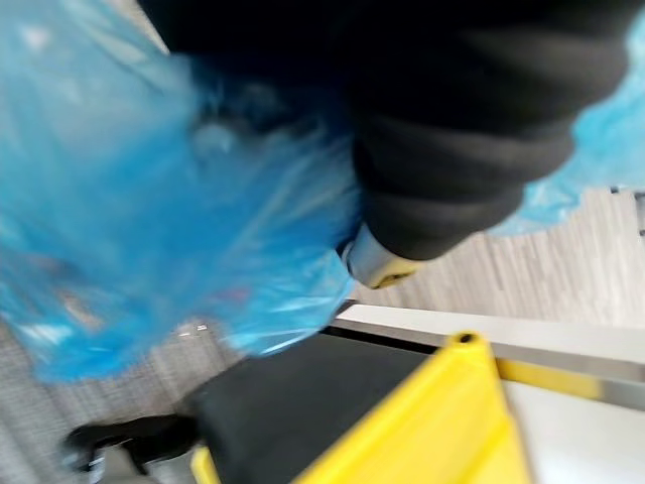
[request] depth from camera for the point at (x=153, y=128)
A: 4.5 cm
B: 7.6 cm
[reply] B: 7.6 cm
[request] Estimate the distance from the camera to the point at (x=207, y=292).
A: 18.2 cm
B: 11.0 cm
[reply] B: 11.0 cm
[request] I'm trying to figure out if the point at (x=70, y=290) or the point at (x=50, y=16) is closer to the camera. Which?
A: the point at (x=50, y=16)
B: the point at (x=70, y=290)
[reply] A: the point at (x=50, y=16)
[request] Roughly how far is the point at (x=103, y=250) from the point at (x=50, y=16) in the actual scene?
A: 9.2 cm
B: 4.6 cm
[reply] A: 9.2 cm
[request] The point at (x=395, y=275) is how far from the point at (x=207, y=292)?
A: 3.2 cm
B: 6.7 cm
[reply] B: 6.7 cm
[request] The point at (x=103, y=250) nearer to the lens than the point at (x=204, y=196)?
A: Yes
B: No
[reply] B: No
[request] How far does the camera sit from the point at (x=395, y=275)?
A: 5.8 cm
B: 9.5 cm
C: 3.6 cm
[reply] B: 9.5 cm
